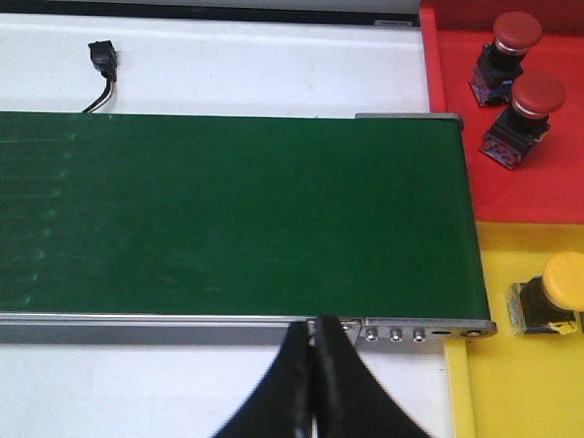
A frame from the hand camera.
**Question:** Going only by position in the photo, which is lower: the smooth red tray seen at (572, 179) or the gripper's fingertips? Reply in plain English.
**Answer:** In the photo, the gripper's fingertips appear lower than the smooth red tray seen at (572, 179).

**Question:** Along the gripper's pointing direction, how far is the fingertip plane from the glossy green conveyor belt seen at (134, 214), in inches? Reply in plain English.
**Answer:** The axial distance from the jaws to the glossy green conveyor belt seen at (134, 214) is 7.8 in.

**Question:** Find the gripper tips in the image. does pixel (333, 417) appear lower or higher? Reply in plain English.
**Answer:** Pixel (333, 417) is lower in the image.

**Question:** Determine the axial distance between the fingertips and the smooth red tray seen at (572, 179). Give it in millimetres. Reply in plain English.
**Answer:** The along-axis distance from the fingertips to the smooth red tray seen at (572, 179) works out to 299 mm.

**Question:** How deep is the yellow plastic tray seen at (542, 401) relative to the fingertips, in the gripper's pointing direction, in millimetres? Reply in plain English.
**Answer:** The gripper's remaining advance to be level with the yellow plastic tray seen at (542, 401) is 169 mm.

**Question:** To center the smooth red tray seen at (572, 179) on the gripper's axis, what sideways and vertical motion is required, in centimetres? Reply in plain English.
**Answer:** To line the gripper up with the smooth red tray seen at (572, 179) in its own frame, it should move 21.2 cm to the right and 3.7 cm down.

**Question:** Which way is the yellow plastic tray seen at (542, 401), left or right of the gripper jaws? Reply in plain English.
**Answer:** With respect to the fingers, the yellow plastic tray seen at (542, 401) is located on the right.

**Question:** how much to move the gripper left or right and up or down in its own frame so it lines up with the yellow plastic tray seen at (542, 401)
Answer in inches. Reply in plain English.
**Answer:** To line the gripper up with the yellow plastic tray seen at (542, 401) in its own frame, it should move 5.9 in to the right and 6.1 in down.

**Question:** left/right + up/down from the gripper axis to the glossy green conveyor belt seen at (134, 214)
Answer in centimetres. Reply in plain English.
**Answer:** Aligning the claw with the glossy green conveyor belt seen at (134, 214) in gripper coordinates takes 11.9 cm to the left and 3.3 cm down.

